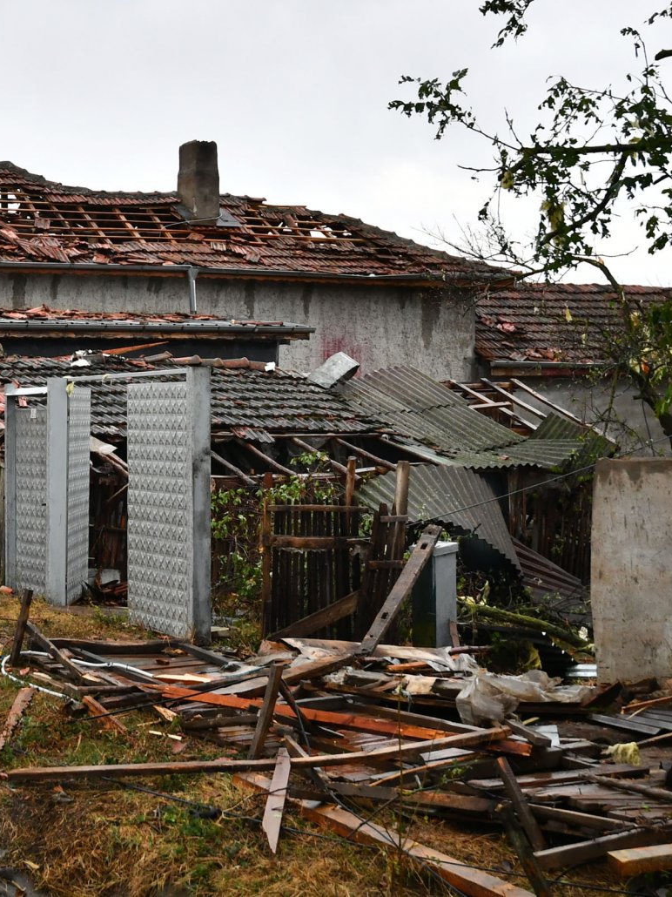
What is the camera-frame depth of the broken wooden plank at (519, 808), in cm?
513.7
